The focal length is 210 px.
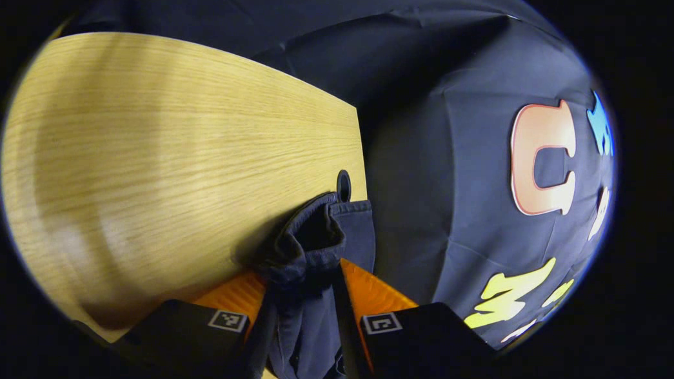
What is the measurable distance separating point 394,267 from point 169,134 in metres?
0.489

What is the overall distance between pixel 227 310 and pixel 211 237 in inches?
2.08

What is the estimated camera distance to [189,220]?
0.284 feet

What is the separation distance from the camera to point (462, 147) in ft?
1.076

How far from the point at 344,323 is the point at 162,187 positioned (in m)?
0.113

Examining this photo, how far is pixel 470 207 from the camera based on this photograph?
1.151ft

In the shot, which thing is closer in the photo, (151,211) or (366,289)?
(151,211)

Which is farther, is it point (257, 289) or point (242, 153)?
point (242, 153)

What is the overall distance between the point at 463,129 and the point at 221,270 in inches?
16.42

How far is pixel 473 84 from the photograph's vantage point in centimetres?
28.5

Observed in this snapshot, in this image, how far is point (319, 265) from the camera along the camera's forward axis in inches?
4.91

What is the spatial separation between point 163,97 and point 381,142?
1.210 feet

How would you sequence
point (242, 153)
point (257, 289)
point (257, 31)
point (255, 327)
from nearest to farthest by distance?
1. point (255, 327)
2. point (257, 289)
3. point (242, 153)
4. point (257, 31)

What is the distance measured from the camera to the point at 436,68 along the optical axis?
0.987 ft

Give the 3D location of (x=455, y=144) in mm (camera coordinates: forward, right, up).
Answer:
(330, 222, 91)

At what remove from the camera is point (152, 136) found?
6.5 centimetres

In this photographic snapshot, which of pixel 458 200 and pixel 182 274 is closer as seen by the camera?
pixel 182 274

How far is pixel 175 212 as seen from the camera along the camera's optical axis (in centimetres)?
7.9

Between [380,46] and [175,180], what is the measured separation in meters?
0.450

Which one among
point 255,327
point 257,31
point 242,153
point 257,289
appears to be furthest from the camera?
point 257,31

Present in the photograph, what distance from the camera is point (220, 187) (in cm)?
10.7

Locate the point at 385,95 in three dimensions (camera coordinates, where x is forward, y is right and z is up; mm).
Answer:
(364, 101, 210)

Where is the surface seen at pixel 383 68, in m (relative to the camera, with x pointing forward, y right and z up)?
(0.348, 0.103, 0.277)
